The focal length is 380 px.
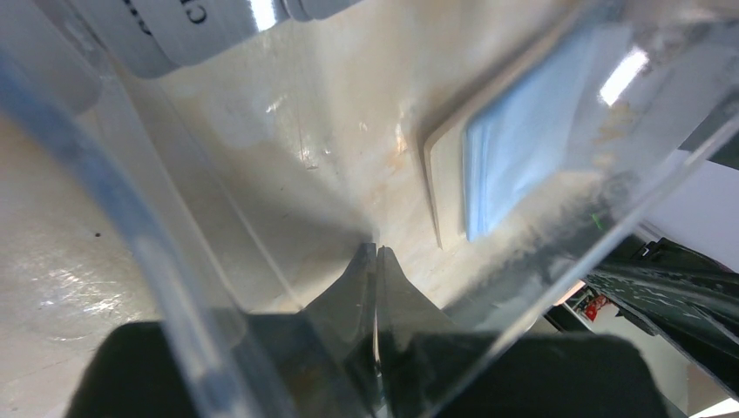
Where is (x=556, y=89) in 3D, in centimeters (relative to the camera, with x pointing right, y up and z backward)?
(7.4, 4.9, -15.2)

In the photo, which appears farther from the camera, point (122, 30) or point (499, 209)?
point (499, 209)

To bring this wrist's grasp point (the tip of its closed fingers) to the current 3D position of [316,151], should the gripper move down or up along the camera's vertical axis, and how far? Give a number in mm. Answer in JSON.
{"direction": "up", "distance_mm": 34}

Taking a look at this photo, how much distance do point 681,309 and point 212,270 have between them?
15.2cm

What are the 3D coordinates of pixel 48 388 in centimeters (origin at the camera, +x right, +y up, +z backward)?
(-8.1, -4.5, -9.2)

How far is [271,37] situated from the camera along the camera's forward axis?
6.9 cm

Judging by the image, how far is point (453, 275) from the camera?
0.856ft

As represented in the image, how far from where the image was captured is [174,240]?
0.087 m

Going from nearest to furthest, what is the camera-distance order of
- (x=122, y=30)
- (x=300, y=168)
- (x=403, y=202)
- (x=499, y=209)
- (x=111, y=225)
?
(x=122, y=30)
(x=111, y=225)
(x=300, y=168)
(x=403, y=202)
(x=499, y=209)

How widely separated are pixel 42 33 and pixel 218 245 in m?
0.057

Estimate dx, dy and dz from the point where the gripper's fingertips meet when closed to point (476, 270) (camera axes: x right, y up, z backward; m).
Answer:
(0.078, -0.028, -0.143)

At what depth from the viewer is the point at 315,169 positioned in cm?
10.1

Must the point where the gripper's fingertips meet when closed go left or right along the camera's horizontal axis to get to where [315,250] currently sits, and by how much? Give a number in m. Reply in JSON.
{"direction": "left", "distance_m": 0.021}

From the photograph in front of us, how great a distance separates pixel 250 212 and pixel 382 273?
0.136 feet

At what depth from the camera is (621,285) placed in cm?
13.7

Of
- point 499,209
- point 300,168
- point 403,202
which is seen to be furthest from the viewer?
point 499,209

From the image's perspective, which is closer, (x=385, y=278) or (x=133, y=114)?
(x=133, y=114)

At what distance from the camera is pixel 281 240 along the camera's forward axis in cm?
11.2

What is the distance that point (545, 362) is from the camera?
31mm

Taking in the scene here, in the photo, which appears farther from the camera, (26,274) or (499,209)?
(499,209)

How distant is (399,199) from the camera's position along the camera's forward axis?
0.462 feet

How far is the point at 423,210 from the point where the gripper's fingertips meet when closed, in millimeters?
30

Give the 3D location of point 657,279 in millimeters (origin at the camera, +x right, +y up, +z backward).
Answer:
(94, -23, -125)

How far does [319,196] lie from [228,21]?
0.185ft

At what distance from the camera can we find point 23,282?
0.231ft

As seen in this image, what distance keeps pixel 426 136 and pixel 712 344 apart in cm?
12.5

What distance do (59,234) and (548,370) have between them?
8.3 cm
